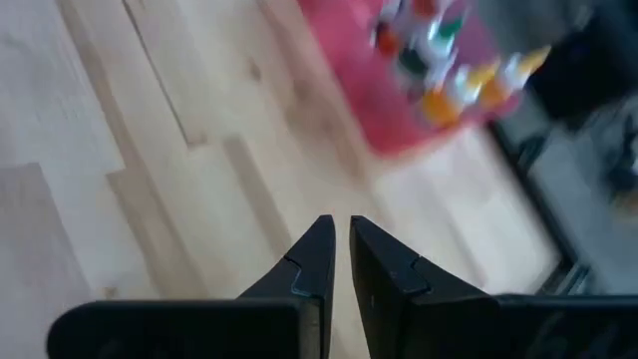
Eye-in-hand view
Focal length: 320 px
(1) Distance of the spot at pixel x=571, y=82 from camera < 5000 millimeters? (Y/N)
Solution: Y
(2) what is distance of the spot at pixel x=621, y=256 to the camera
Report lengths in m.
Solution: Approximately 2.061 meters.
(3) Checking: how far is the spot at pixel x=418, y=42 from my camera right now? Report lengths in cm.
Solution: The depth is 27.5 centimeters.
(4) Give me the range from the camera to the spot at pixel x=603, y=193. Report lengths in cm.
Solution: Approximately 227.4 centimeters.
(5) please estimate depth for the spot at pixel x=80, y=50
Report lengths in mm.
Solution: The spot at pixel x=80, y=50 sits about 232 millimeters away.
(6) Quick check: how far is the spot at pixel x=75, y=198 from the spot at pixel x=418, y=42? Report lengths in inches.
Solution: It comes to 11.0 inches.
